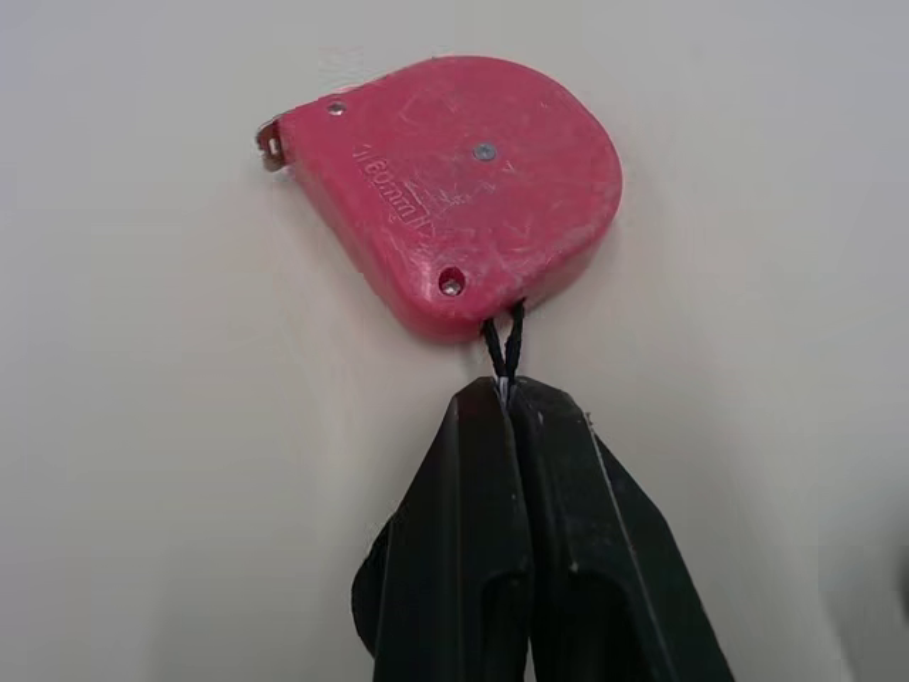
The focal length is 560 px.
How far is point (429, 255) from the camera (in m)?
0.09
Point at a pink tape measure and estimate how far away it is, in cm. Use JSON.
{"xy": [456, 185], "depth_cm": 9.9}
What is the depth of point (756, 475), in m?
0.10
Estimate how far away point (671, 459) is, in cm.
10.1
